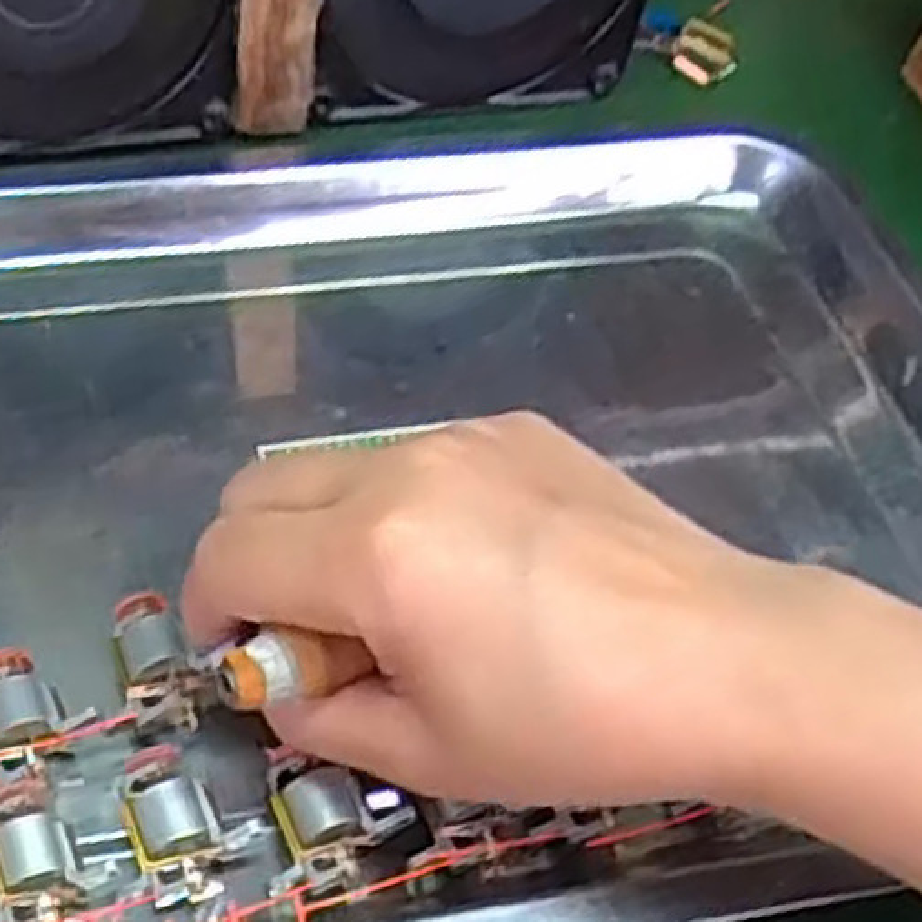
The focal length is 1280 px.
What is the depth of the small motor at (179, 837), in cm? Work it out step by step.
Opposite edges: (152, 765), (198, 903)
Real span ≈ 3.1 cm
Span in pixels = √((198 − 152)² + (903 − 765)²) = 145 px
Distance from the camera = focal length × real span / span in pixels = 1280 × 3.1 / 145 = 27.4 cm
